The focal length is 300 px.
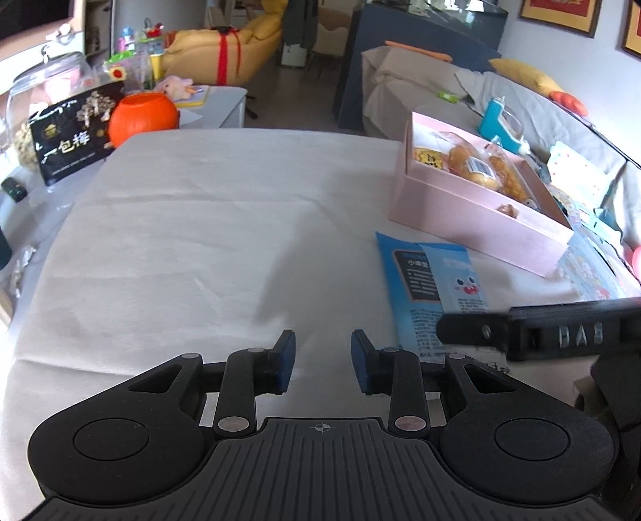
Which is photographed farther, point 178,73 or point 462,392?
point 178,73

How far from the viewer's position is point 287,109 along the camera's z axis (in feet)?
6.632

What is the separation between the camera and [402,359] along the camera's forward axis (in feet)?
0.306

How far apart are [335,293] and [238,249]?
3.11 inches

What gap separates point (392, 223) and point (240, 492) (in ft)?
0.864

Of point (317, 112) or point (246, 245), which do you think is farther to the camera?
point (317, 112)

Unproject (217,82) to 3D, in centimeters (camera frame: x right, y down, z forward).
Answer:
(-60.6, -105.3, 143.7)

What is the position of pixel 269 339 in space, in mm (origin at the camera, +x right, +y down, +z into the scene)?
(-31, 45, 172)

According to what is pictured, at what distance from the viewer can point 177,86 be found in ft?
2.389

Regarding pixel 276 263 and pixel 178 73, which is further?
pixel 178 73

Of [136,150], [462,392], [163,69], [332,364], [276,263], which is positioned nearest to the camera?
[462,392]

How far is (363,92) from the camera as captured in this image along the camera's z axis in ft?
5.379

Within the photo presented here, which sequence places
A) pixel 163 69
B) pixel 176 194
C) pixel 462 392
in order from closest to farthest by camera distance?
pixel 462 392 → pixel 176 194 → pixel 163 69

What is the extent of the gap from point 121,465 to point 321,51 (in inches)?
126.54

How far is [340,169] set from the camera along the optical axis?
1.096 ft

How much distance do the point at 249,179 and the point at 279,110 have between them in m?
1.977

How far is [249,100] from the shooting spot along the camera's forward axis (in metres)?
2.055

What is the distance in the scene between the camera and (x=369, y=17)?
1295 millimetres

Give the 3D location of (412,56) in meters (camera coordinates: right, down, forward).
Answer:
(0.512, -1.165, 1.335)

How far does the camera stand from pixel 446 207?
25.4 centimetres

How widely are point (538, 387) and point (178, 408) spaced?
0.237m

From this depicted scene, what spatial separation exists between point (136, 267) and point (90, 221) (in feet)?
0.287

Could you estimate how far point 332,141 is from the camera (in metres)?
0.390
